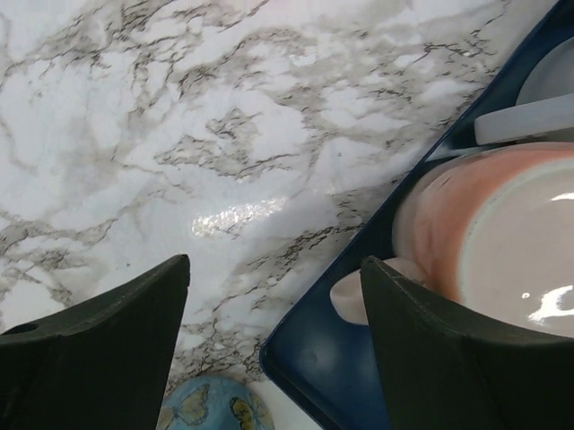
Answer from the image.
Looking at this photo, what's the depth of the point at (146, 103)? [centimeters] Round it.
Its depth is about 23 centimeters.
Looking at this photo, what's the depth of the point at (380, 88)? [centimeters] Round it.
Its depth is about 20 centimeters.
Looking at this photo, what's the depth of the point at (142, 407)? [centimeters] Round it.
Its depth is about 10 centimeters.
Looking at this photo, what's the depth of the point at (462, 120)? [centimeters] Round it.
Its depth is about 19 centimeters.
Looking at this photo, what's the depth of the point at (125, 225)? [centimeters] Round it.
Its depth is about 24 centimeters.
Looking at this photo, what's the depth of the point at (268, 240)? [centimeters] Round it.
Its depth is about 22 centimeters.
